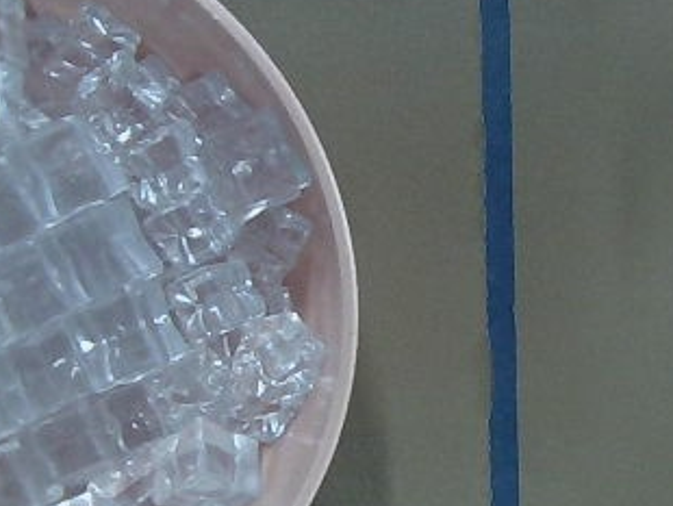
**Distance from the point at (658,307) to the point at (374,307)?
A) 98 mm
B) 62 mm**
A

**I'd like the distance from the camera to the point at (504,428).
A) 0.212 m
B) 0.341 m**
B

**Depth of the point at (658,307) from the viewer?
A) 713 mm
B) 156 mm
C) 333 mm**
C

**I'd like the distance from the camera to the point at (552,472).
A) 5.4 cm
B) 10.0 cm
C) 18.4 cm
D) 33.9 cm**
D

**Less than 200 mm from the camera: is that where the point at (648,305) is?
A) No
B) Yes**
A

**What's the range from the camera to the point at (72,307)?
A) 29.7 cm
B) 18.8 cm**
A

